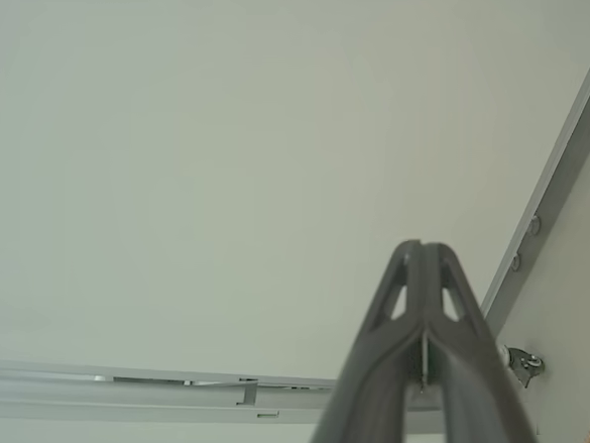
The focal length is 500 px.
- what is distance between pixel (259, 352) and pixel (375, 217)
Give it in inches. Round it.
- 14 in
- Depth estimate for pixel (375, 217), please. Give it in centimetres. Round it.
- 80 cm
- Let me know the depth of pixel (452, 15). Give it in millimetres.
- 616 mm
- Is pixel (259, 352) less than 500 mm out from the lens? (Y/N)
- N
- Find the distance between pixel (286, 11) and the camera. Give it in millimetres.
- 635 mm
